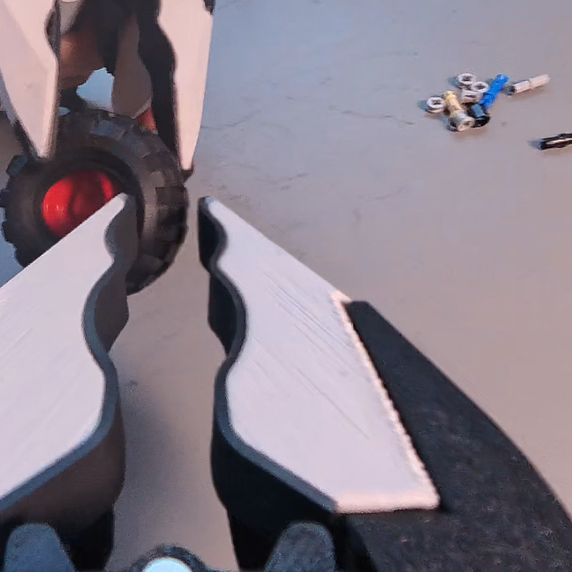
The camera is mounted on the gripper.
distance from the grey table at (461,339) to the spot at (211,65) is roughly 196mm
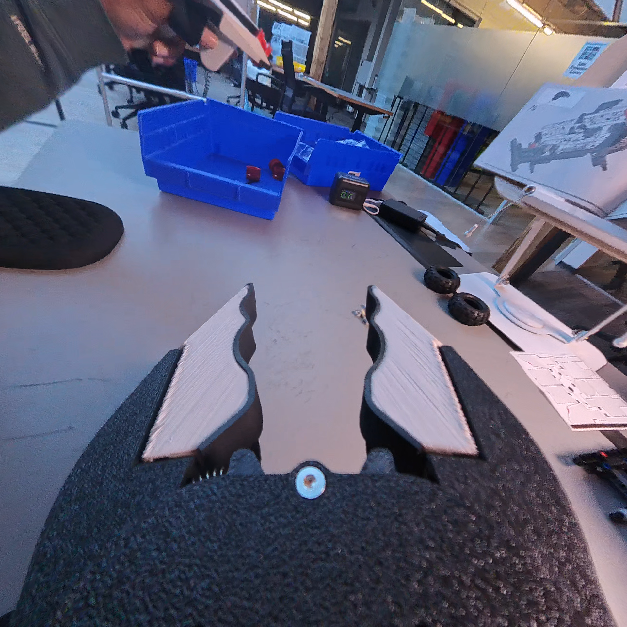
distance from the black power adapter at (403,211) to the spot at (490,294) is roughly 264mm
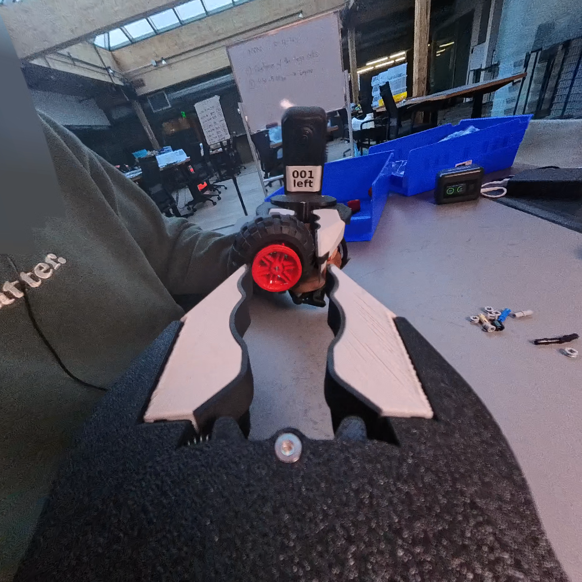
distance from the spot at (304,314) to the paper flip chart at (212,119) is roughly 2456mm
